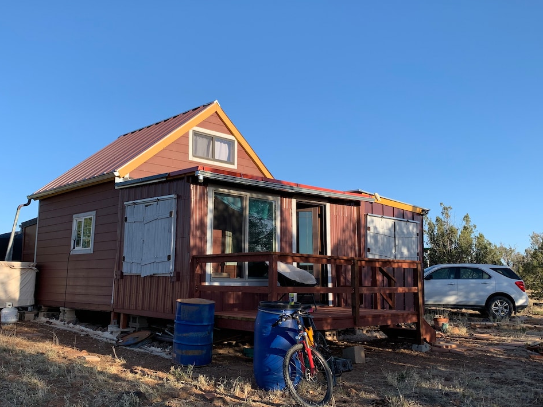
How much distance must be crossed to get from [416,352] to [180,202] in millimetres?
4948

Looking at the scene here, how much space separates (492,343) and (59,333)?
8.94 meters

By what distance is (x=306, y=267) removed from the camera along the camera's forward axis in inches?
410

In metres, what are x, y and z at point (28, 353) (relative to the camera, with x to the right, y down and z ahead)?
(-3.81, 2.36, 7.31)

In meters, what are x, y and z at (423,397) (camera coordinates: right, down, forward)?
(1.70, 2.18, 5.27)

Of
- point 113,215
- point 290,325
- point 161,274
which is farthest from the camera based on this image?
point 113,215

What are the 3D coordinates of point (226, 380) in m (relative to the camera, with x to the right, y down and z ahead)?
(-0.55, 2.15, 5.65)

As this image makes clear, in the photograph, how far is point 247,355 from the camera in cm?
711

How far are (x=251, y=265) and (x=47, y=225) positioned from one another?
6688mm

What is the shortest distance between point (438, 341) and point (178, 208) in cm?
573

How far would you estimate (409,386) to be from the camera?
573 cm

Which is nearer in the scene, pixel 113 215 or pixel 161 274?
pixel 161 274

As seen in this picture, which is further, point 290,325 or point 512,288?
point 512,288

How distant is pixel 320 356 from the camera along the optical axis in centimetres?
501

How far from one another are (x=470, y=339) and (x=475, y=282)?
351cm

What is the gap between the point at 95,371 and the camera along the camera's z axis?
615cm

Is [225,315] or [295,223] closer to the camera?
[225,315]

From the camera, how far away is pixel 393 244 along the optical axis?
11452 mm

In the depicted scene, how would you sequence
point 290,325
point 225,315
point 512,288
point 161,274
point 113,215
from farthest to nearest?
point 512,288 → point 113,215 → point 161,274 → point 225,315 → point 290,325

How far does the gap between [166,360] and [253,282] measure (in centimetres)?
218

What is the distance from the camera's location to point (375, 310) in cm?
866

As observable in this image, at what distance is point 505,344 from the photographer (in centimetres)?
922

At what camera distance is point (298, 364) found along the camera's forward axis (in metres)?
5.14
